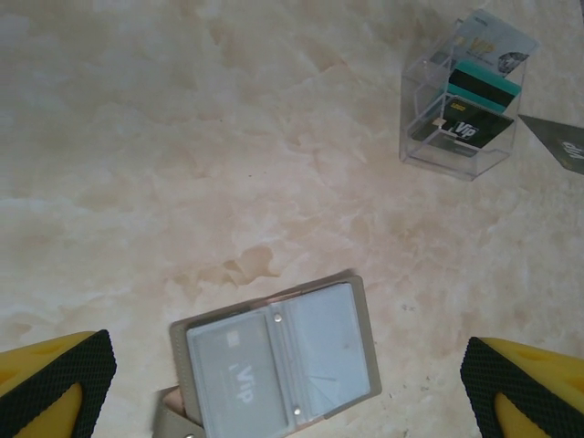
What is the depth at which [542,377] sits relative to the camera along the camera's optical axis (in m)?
0.07

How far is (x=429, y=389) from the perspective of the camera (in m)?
0.34

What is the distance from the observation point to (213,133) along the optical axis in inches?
10.66

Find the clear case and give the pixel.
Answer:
(455, 100)

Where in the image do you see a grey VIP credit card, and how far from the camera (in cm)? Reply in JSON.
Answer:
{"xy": [233, 379], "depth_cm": 24.8}

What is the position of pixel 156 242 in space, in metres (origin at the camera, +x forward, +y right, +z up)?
(0.245, -0.088, -0.014)

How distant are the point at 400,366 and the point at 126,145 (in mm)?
292

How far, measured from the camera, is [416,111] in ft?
1.15

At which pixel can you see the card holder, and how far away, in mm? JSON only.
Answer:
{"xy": [274, 356], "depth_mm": 264}

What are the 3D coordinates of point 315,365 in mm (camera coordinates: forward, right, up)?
(278, 23, -111)

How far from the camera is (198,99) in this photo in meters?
0.27

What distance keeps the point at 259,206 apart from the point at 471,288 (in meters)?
0.25

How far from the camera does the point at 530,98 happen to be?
46.4 centimetres

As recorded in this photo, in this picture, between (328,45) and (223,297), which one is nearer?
(223,297)

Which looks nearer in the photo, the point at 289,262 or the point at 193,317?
the point at 193,317

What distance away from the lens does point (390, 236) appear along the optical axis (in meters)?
0.34

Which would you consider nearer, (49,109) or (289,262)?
(49,109)

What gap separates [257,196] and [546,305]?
38.7 cm

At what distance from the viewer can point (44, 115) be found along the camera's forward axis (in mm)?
223

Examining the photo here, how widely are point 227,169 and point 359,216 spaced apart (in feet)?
0.41
